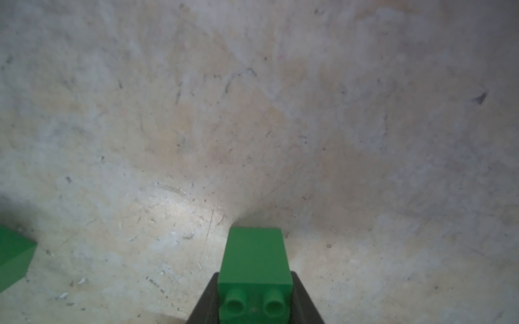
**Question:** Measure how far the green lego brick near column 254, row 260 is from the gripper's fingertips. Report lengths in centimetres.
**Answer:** around 1.5 centimetres

